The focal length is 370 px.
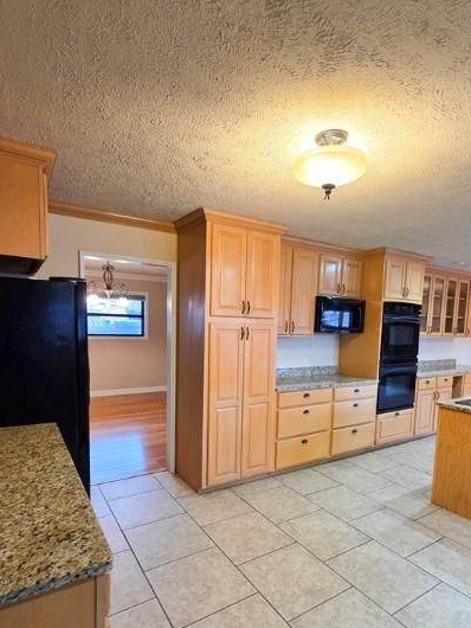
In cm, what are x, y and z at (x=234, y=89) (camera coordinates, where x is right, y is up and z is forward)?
(1, 83, 150)

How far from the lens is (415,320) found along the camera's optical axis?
444 cm

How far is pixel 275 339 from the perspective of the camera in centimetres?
342

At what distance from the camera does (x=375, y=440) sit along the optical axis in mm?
4081

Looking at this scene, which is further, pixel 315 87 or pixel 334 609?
pixel 334 609

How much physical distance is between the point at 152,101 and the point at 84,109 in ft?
1.01

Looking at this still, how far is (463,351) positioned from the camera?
19.8ft

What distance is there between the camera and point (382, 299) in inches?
163

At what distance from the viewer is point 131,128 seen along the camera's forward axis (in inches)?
72.1

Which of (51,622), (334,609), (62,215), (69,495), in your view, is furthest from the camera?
(62,215)

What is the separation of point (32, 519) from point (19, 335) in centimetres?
133

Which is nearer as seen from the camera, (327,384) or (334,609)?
(334,609)

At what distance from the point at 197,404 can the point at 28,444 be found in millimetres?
1619

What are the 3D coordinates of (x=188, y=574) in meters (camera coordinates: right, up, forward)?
(-0.28, -1.56, 2.02)

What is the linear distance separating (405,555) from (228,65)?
9.14 feet

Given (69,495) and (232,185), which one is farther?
(232,185)

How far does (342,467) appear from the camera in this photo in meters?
3.65

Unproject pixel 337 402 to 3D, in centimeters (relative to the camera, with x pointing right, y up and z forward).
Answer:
(110, -96, 376)

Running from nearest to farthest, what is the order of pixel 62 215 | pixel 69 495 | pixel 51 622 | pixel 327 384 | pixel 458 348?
pixel 51 622 < pixel 69 495 < pixel 62 215 < pixel 327 384 < pixel 458 348

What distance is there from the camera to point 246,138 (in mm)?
1854

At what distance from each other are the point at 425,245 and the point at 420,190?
69.0 inches

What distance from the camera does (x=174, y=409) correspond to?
3533mm

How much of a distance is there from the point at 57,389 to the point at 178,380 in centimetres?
147
